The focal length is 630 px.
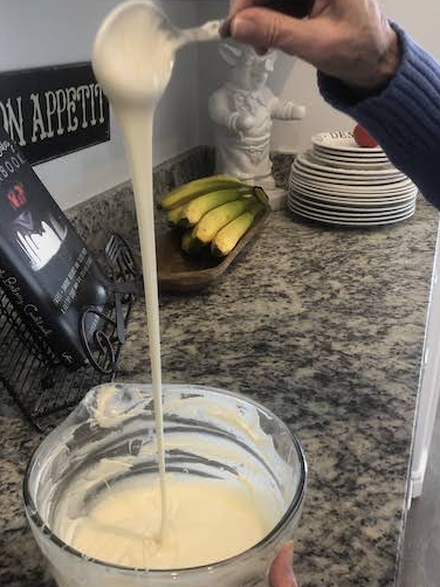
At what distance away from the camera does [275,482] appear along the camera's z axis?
557 millimetres

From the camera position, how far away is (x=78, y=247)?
82 centimetres

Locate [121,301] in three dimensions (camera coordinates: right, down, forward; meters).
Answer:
(-0.14, 0.01, 0.88)

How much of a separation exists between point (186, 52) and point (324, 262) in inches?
27.8

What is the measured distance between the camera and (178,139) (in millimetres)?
1563

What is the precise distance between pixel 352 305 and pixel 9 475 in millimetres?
587

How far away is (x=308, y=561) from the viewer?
0.53 meters

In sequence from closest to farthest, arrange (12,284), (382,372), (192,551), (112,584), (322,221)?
(112,584)
(192,551)
(12,284)
(382,372)
(322,221)

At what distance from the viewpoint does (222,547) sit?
51cm

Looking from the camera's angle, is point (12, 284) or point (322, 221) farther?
point (322, 221)

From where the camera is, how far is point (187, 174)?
1.57m

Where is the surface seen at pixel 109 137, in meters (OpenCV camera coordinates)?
(-0.22, -0.30, 1.24)

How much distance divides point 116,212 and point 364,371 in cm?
61

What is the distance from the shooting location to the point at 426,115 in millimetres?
741

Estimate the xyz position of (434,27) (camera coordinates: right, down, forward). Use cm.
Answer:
(48, -59, 143)

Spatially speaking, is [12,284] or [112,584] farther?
[12,284]

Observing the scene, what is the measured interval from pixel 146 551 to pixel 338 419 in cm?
30

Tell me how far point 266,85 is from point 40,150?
0.73 m

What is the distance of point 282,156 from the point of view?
5.36ft

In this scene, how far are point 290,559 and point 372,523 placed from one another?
18cm

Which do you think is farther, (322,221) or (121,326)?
(322,221)

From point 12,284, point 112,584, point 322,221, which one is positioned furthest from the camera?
point 322,221

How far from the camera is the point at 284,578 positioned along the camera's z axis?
42 cm
